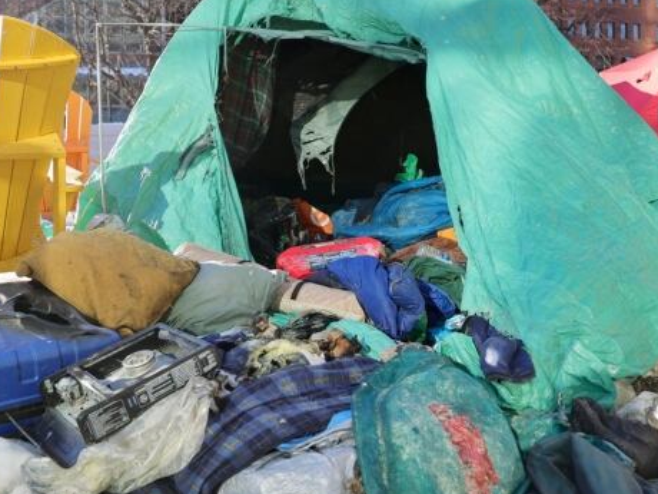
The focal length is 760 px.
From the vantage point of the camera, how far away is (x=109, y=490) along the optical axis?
7.60 ft

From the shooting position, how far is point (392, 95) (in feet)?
23.0

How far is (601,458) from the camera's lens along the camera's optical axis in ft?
8.00

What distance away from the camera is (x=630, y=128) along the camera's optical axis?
4.52 meters

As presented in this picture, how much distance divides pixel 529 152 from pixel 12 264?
2886mm

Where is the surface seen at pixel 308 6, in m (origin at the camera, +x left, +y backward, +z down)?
(0.13, -4.75, -1.51)

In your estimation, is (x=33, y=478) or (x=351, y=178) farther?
(x=351, y=178)

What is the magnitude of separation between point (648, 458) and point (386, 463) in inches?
39.3

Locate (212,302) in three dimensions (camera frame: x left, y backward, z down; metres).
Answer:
(0.57, -3.69, 0.27)

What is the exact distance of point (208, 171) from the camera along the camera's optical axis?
523 centimetres

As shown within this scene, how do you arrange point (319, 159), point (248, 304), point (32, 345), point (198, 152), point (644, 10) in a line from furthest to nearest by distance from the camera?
point (644, 10) → point (319, 159) → point (198, 152) → point (248, 304) → point (32, 345)

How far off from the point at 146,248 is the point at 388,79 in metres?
3.84

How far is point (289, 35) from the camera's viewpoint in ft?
16.2

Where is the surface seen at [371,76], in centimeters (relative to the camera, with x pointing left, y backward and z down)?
(-35, -631, -142)

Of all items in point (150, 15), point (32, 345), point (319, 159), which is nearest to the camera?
point (32, 345)

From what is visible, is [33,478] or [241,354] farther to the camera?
[241,354]

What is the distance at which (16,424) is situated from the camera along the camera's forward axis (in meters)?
2.69

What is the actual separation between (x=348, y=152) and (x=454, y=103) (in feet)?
10.4

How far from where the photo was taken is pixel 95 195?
18.3ft

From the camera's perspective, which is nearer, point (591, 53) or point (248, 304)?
point (248, 304)

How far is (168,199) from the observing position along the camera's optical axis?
5.26 metres

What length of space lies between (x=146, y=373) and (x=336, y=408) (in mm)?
681

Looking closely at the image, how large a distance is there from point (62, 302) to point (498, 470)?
6.19 ft
